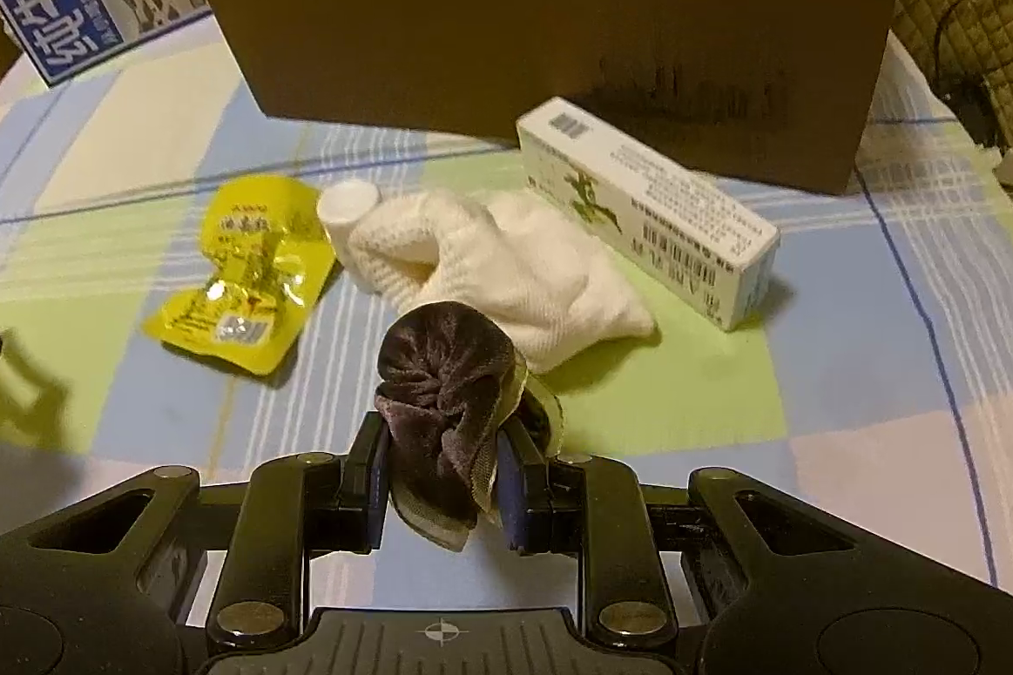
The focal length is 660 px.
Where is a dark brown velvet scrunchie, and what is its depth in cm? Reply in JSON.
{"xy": [442, 394], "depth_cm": 13.2}
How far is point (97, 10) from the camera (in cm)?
48.1
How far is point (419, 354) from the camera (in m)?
0.139
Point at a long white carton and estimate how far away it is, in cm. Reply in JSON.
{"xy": [651, 206], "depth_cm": 24.0}
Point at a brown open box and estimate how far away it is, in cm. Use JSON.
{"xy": [547, 36], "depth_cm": 27.0}
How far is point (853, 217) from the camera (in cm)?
25.9
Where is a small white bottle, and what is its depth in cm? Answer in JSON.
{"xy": [346, 215], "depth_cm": 25.9}
